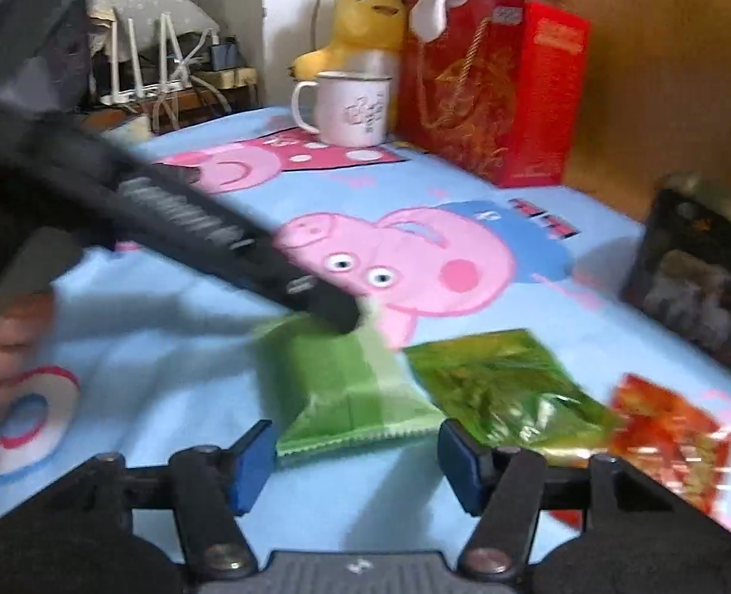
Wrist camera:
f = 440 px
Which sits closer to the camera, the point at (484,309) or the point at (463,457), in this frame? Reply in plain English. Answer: Looks like the point at (463,457).
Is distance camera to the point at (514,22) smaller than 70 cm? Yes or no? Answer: yes
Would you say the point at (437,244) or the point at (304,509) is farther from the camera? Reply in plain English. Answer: That's the point at (437,244).
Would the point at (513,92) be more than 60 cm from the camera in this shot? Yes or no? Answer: no
